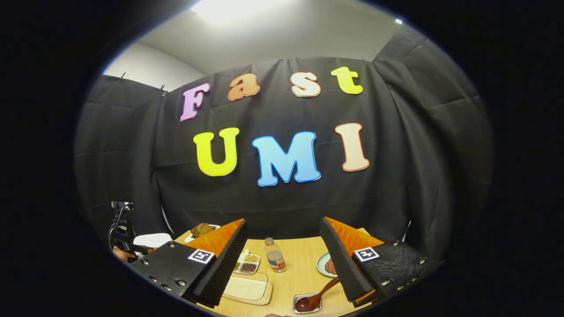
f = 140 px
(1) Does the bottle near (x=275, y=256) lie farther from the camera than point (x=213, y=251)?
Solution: Yes
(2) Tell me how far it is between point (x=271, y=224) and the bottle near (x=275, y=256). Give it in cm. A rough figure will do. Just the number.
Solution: 41
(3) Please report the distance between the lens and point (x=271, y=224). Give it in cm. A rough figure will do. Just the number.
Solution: 80
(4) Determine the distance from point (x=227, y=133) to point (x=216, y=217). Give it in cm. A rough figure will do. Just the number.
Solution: 64
